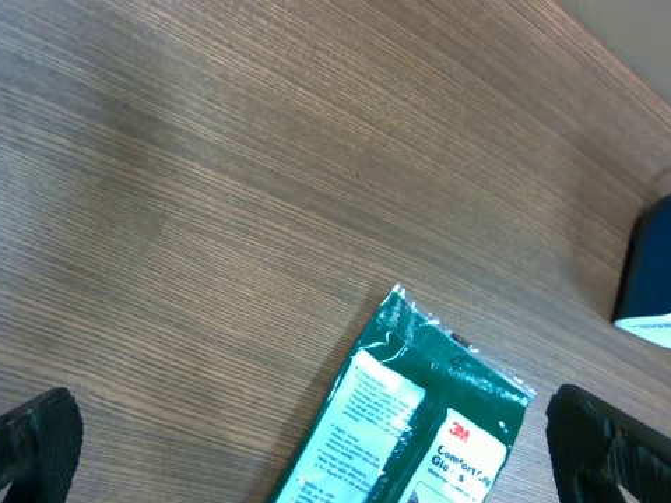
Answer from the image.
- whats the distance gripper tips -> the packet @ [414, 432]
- 20.2 cm
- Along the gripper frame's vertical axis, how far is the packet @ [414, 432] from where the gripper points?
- 14.5 cm down
